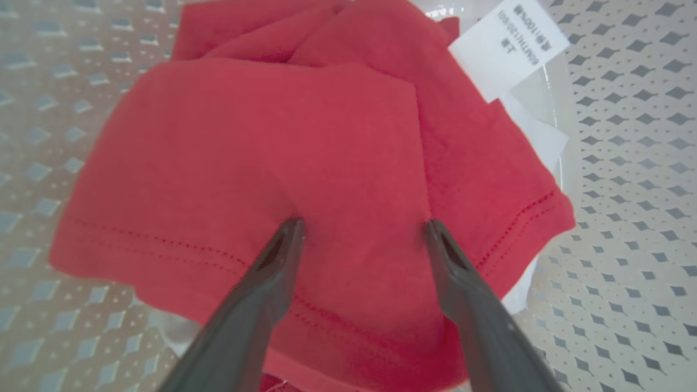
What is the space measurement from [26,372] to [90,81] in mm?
110

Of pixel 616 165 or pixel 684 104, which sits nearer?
pixel 684 104

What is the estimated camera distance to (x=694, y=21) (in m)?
0.114

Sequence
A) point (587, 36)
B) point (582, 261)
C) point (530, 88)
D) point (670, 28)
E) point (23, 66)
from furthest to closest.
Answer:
point (530, 88)
point (582, 261)
point (587, 36)
point (670, 28)
point (23, 66)

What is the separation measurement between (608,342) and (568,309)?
0.025m

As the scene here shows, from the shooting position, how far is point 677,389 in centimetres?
10.8

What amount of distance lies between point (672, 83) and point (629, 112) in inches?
0.89

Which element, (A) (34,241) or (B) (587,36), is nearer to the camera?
(A) (34,241)

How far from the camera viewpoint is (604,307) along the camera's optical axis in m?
0.150

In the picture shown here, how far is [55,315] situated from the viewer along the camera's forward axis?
4.54 inches

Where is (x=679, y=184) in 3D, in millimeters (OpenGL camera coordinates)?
(162, 6, -139)

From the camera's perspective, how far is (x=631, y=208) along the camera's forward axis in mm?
161

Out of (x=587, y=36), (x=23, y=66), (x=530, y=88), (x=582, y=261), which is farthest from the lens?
(x=530, y=88)

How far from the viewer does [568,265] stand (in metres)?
0.178

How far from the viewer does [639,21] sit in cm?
13.1

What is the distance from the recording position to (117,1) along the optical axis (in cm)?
11.0

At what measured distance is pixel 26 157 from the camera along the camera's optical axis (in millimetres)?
116

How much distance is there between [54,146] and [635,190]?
0.915ft

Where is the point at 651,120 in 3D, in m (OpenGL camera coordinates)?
(0.149, 0.038, -0.143)

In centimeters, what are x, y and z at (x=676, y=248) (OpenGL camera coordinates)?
(16.4, -2.6, -13.9)

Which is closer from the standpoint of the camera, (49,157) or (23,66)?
(23,66)

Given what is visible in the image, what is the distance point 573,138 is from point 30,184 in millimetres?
269

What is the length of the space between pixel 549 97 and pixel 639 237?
0.096 meters
